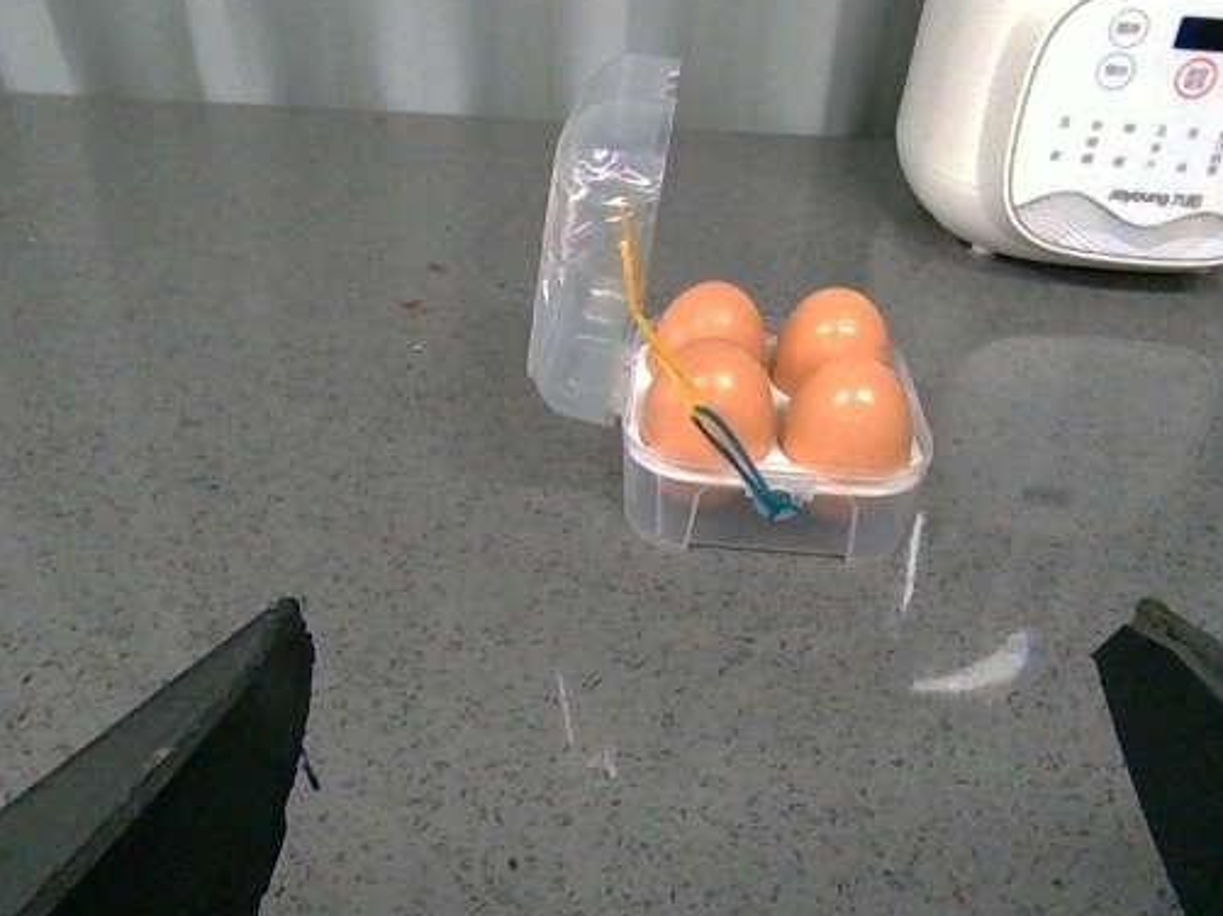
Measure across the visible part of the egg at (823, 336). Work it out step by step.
Actual size ≈ 3.8 cm
Endpoints: (776, 353), (880, 316)
Apparent size = sqrt((880 - 776)^2 + (353 - 316)^2) = 110 px
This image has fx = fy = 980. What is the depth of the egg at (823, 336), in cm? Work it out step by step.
Depth = focal length * actual size / apparent size = 980 * 3.8 / 110 = 33.9 cm
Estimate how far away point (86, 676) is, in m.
0.26
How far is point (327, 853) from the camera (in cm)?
21.7
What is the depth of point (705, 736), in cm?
25.1
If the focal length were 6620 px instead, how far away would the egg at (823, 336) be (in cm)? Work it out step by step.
Depth = focal length * actual size / apparent size = 6620 * 3.8 / 110 = 228.7 cm
